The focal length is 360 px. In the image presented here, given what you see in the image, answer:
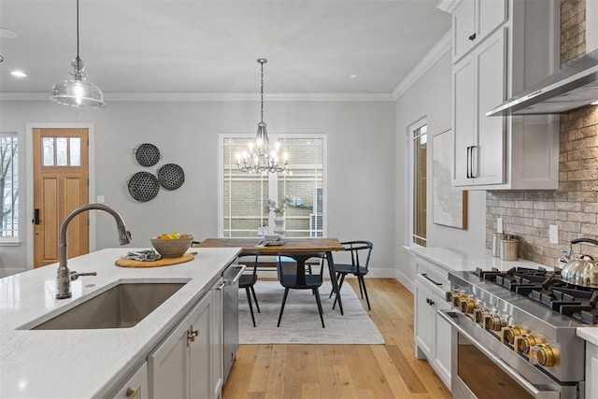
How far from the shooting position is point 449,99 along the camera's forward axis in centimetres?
356

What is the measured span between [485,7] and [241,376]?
117 inches

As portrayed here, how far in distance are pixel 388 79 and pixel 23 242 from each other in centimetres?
587

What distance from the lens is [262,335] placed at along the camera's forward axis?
3.26 m

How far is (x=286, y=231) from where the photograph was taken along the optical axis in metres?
5.61

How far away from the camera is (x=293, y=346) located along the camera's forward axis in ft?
10.0

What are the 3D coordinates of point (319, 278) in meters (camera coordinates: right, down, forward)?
(0.20, 0.79, 3.52)

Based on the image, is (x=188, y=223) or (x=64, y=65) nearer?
(x=64, y=65)

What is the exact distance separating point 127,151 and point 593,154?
555 cm

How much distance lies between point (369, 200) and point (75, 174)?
14.9ft

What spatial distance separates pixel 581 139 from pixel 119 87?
5.36 metres

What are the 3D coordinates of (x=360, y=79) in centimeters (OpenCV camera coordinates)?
(82, -161, 478)

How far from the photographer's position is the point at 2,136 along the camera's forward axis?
544 centimetres

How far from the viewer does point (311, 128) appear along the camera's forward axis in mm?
5535

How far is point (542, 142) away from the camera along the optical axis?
205 cm

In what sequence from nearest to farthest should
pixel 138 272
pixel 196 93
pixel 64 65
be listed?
pixel 138 272
pixel 64 65
pixel 196 93

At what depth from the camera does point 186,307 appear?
1.39 metres

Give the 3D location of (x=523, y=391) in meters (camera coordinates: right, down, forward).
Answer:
(0.80, 0.69, 1.27)

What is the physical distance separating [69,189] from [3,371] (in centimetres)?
547

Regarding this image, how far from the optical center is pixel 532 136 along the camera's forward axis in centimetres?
204

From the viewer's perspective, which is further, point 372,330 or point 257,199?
point 257,199

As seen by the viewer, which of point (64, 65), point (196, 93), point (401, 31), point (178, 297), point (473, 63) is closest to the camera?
point (178, 297)

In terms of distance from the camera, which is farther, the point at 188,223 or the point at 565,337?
the point at 188,223
